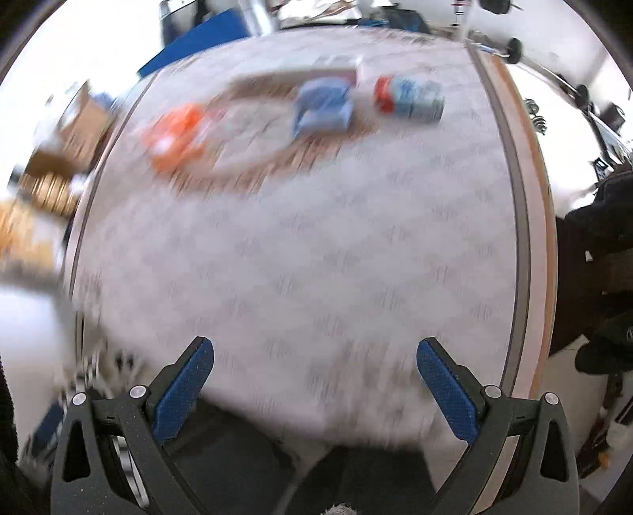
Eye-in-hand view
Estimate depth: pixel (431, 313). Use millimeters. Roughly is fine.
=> ~211 mm
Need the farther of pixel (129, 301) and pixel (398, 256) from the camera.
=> pixel (129, 301)
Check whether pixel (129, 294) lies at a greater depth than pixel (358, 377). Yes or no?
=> yes
